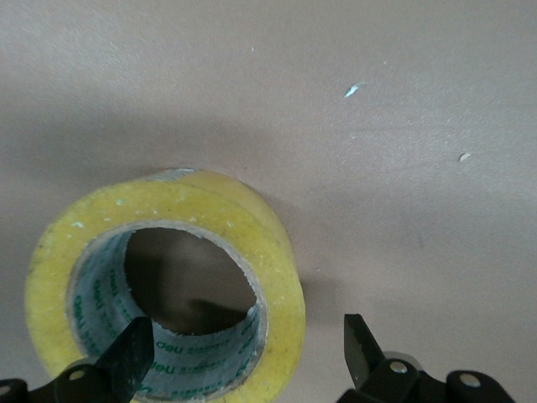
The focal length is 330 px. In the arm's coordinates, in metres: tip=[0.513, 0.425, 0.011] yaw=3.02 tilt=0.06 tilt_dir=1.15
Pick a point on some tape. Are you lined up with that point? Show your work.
Tape: at (80, 304)
Going straight down, the gripper lands at: (249, 321)
Gap right in the picture ≈ -0.066 m
Gap up in the picture ≈ 0.025 m
Picture right, in the arm's axes = (cos(yaw), sin(yaw)) = (cos(3.02), sin(3.02)) = (-0.993, 0.121)
Picture up, in the arm's axes = (-sin(yaw), cos(yaw)) = (-0.121, -0.993)
Move = gap right × picture right + gap up × picture up = -0.066 × (-0.993, 0.121) + 0.025 × (-0.121, -0.993) = (0.063, -0.033) m
Target = tip + move = (0.513, 0.425) + (0.063, -0.033) = (0.576, 0.392) m
Distance to move = √(0.063² + (-0.033)²) = 0.071 m
Lined up (within 0.02 m)? 0.071 ≥ 0.02, so no
